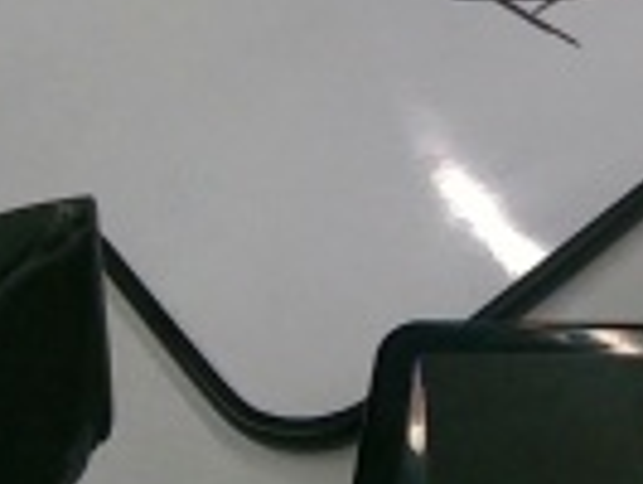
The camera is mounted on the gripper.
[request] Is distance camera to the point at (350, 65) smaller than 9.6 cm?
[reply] no
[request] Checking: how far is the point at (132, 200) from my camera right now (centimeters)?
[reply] ~21 cm
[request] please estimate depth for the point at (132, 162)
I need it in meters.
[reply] ~0.22 m
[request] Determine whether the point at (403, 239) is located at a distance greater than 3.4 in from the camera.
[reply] yes
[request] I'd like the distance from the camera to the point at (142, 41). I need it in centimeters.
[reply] ~24 cm
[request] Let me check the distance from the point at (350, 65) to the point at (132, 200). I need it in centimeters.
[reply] ~5 cm
